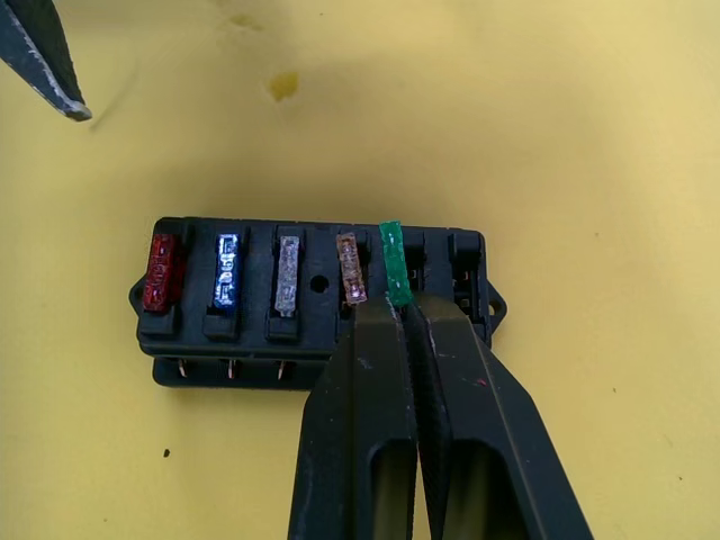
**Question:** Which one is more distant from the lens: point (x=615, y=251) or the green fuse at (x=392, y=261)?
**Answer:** Point (x=615, y=251).

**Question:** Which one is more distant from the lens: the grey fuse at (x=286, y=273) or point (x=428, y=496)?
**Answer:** The grey fuse at (x=286, y=273).

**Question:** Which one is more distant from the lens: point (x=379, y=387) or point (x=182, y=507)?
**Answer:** Point (x=182, y=507).

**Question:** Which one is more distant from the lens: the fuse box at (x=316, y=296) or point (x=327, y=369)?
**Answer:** The fuse box at (x=316, y=296).

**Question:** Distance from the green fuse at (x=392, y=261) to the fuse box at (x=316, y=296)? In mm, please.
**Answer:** ~24 millimeters.

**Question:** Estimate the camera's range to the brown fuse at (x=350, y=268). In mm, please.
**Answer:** ~111 millimeters.

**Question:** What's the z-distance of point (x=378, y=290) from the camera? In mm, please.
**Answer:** ~114 millimeters.

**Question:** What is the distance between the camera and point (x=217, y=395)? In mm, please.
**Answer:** ~129 millimeters.

